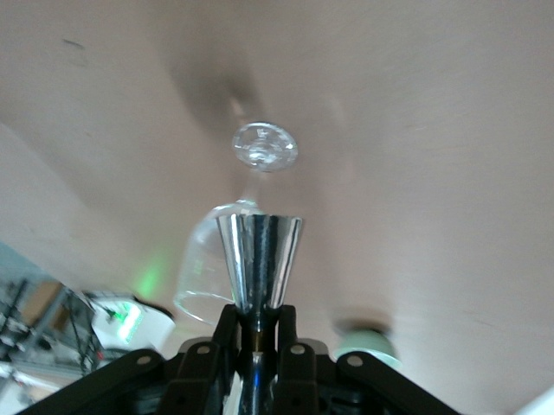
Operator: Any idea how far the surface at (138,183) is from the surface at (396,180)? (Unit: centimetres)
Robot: 34.2
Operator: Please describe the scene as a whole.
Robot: A black gripper at the bottom of the view grasps a polished metal jigger above a pale, plain surface. A clear stemmed glass stands upside down behind the jigger, and a pale green rounded object is to the right. On the left there is a white device with a bright green glow, along with some cluttered equipment.
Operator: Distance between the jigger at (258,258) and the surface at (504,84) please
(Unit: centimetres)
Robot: 27.2
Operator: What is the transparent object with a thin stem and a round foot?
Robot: It is a stemmed drinking glass, turned upside down.
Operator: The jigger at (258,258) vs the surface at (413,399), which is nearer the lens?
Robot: surface at (413,399)
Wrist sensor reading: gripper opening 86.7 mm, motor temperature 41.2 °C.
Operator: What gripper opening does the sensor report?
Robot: The sensor reports a gripper opening of 86.7 mm.
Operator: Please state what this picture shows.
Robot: The picture shows a black robotic gripper holding a shiny metal jigger, with an upside-down stemmed glass and a pale green object on a light surface beyond it.
